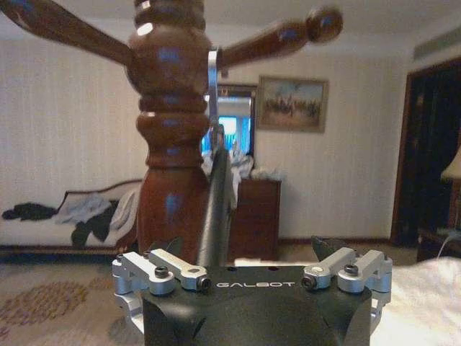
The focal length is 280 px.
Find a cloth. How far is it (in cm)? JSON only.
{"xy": [74, 212], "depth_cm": 302.0}
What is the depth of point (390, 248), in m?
3.437
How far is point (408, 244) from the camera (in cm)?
343.3
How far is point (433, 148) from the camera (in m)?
3.168
